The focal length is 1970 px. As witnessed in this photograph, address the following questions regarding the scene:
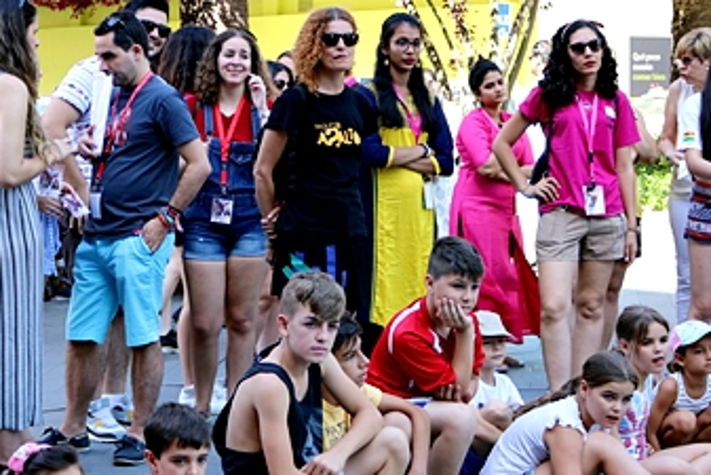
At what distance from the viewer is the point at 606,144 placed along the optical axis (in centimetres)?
923

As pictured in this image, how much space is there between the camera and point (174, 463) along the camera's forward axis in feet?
17.9

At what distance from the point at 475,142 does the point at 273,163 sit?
1.82 meters

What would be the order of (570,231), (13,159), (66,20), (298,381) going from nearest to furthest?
(298,381), (13,159), (570,231), (66,20)

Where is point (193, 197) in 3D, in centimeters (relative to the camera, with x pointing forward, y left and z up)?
(839, 69, 17)

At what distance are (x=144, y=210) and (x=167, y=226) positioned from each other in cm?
14

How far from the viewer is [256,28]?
46253 millimetres

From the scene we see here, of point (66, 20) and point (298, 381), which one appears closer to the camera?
point (298, 381)

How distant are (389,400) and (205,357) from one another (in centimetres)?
194

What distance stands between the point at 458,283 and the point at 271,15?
39404 mm

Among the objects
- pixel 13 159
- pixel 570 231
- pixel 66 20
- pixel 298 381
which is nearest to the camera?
pixel 298 381

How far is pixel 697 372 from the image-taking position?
8.46m

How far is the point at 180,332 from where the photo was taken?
911cm

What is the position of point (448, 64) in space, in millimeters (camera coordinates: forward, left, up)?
(30983, -1453, 2714)

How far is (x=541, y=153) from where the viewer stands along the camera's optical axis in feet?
32.2

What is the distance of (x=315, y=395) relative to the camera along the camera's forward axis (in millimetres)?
6544

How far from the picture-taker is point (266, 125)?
8510 millimetres

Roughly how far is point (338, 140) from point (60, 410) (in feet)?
7.47

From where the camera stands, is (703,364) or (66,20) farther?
(66,20)

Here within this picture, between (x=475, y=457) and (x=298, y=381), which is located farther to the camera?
(x=475, y=457)

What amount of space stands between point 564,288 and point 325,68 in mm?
1609

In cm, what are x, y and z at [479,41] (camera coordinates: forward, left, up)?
(2677, -168, 266)

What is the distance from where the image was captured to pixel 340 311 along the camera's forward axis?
20.1ft
